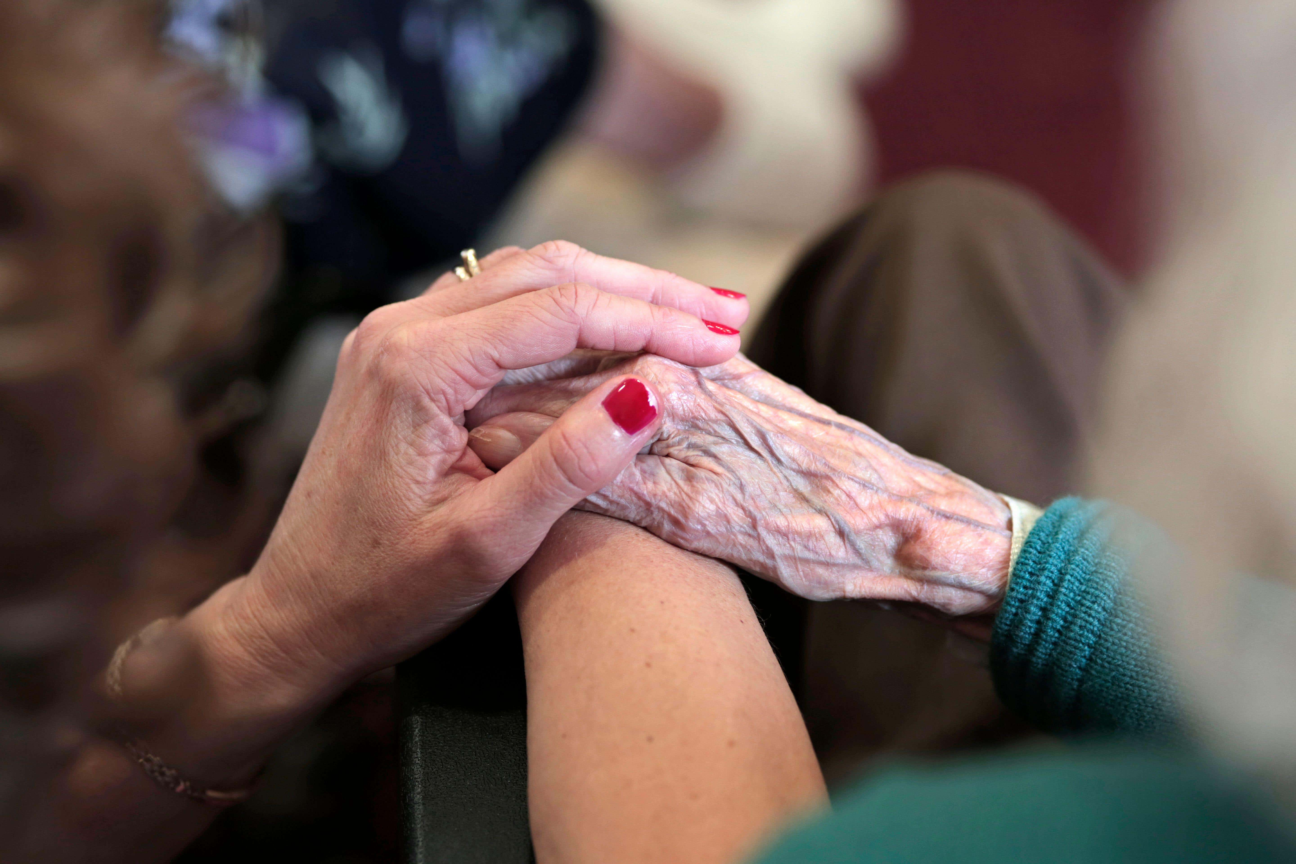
Q1. Between the teal knitted sweater cuff located at (x=1081, y=630) and the thin chain bracelet located at (x=147, y=757), what's the distance?
A1. 10.7 inches

Q2. How far does the teal knitted sweater cuff lie from the point of view of this shot?
A2. 11.8 inches

